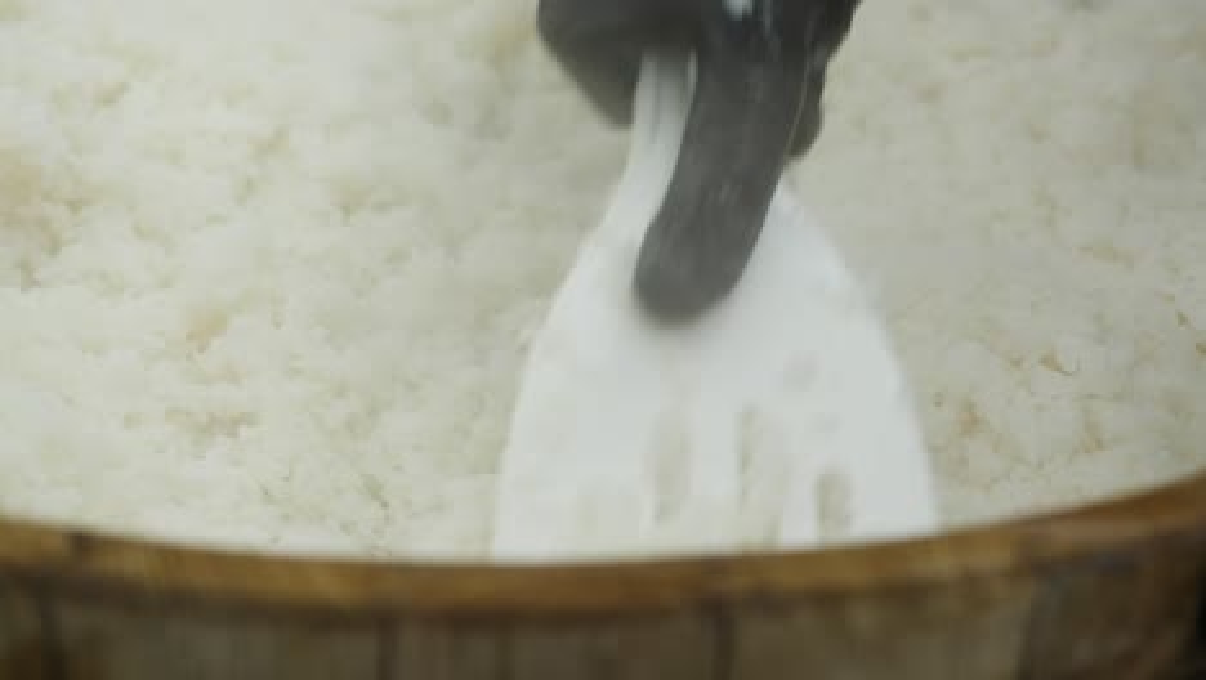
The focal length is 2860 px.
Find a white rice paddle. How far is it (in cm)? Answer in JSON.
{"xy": [709, 397], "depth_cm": 69.6}
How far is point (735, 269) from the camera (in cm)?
69.5
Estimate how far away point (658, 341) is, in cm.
69.7
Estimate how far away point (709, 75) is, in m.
0.699
